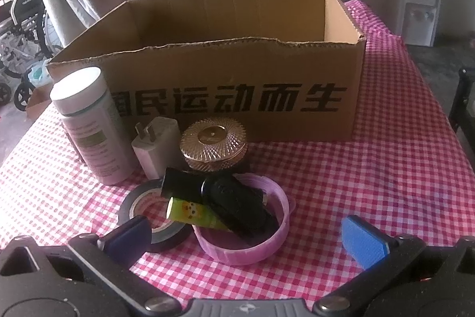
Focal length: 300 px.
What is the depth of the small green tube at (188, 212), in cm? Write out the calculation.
Real size ≈ 3.6 cm
Edges: (167, 208), (219, 219)
Size in the image = √((219 − 167)² + (219 − 208)²) = 53 px
Depth = focal length × real size / size in the image = 300 × 3.6 / 53 = 20.4 cm
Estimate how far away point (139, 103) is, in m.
0.268
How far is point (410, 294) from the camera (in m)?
0.052
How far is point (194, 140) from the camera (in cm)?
24.0
